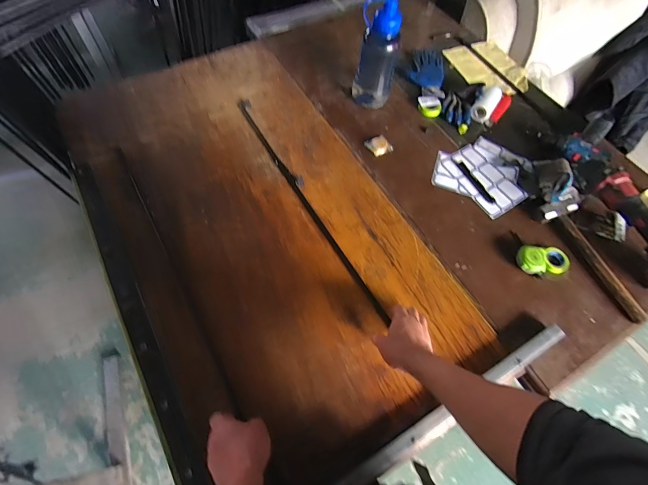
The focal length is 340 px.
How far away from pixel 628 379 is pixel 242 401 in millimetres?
1634

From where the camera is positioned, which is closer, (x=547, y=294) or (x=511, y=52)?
(x=547, y=294)

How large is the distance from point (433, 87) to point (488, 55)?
0.313 meters

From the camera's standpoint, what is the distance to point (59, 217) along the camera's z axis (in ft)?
4.945

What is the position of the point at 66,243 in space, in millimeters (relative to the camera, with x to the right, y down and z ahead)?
(-1117, 5, 1488)

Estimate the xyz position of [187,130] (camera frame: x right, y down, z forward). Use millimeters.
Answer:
(-372, -305, 932)

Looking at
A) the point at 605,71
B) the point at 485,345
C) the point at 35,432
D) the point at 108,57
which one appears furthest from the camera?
the point at 108,57

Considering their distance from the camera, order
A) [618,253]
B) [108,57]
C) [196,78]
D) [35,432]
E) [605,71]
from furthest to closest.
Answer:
[108,57] → [605,71] → [35,432] → [196,78] → [618,253]

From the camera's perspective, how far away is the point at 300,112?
99.0cm

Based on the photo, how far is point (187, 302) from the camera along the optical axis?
0.706 metres

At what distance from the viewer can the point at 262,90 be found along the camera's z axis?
3.346 feet

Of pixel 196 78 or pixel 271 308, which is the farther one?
pixel 196 78

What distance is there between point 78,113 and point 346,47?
2.673 ft

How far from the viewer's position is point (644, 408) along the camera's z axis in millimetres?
1366

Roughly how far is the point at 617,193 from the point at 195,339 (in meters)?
0.997

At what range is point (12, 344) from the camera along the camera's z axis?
4.521 ft

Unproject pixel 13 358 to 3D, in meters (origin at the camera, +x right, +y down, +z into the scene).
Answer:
(-1.227, 0.460, 1.356)

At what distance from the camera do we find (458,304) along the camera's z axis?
73.4 cm

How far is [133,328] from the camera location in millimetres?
670

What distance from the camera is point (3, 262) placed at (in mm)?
1500

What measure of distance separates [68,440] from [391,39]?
1681 millimetres

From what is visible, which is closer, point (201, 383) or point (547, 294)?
point (201, 383)

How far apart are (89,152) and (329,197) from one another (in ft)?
2.040
